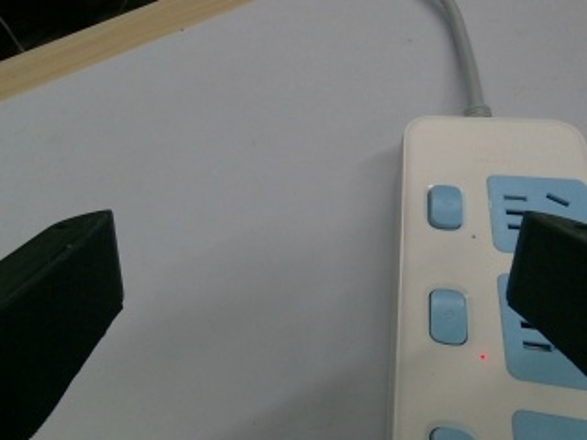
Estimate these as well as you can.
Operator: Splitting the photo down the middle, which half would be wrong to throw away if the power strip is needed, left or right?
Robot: Right
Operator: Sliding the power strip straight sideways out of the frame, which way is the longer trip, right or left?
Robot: Left
